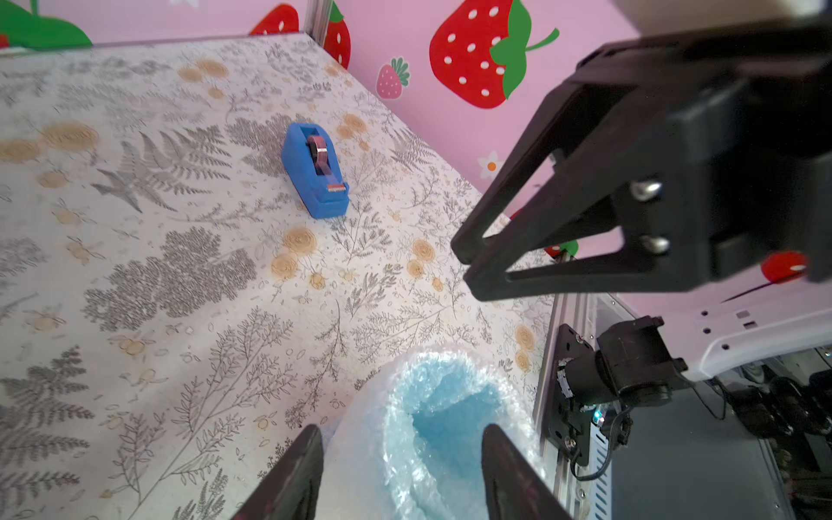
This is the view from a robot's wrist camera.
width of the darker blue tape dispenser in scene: 61 millimetres
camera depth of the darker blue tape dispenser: 350 millimetres
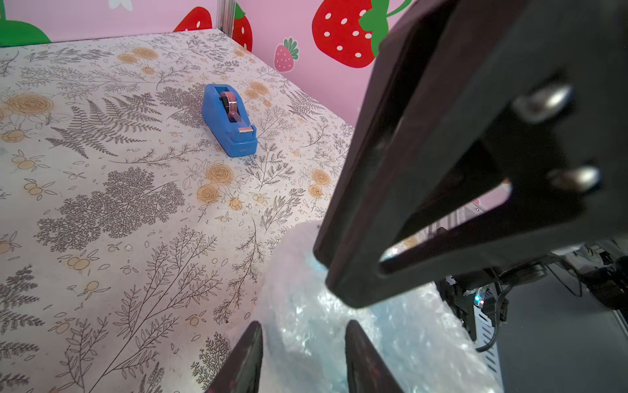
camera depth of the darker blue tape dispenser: 329 millimetres
